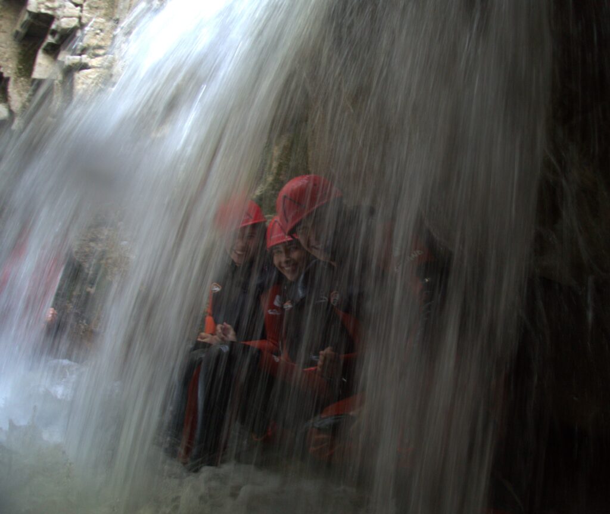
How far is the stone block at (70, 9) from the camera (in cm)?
649.6
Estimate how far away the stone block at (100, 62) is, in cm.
526.6
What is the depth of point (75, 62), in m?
5.578
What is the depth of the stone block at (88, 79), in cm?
508.4
